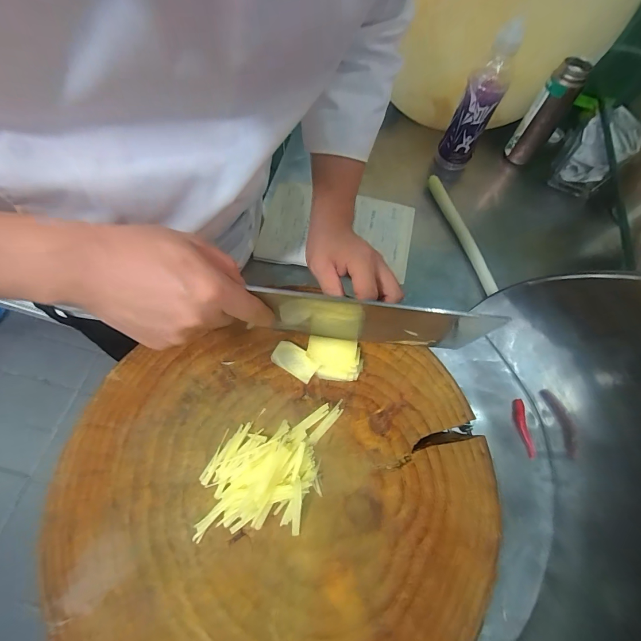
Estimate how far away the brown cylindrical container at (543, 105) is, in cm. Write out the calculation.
Opposite edges: (582, 59), (513, 164)
Physical size: about 23.6 cm
Apparent size = sqrt((582 - 513)^2 + (164 - 59)^2) = 126 px
Focal length: about 330 px
Depth = focal length * physical size / apparent size = 330 * 23.6 / 126 = 61.8 cm
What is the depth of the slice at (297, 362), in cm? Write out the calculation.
Opposite edges: (275, 347), (315, 374)
Physical size: about 5.1 cm
Apparent size = sqrt((315 - 275)^2 + (374 - 347)^2) = 48 px
Depth = focal length * physical size / apparent size = 330 * 5.1 / 48 = 35.1 cm
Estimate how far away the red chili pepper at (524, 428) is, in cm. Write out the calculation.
Opposite edges: (515, 399), (529, 458)
Physical size: about 8.7 cm
Apparent size = sqrt((529 - 515)^2 + (458 - 399)^2) = 61 px
Depth = focal length * physical size / apparent size = 330 * 8.7 / 61 = 47.1 cm
